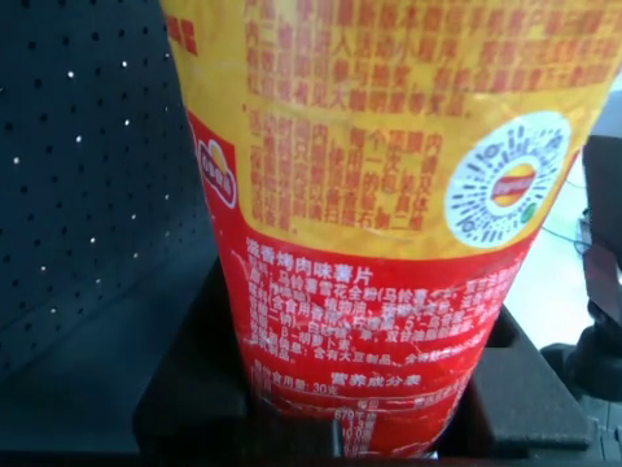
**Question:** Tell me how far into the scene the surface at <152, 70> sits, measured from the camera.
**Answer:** 37 cm

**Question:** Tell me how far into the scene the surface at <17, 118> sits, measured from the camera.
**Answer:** 28 cm

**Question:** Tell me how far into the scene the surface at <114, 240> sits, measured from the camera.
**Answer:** 40 cm

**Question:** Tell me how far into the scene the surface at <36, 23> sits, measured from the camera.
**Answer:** 27 cm

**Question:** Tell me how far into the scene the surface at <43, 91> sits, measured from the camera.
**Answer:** 29 cm

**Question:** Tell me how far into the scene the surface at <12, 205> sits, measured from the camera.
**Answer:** 30 cm

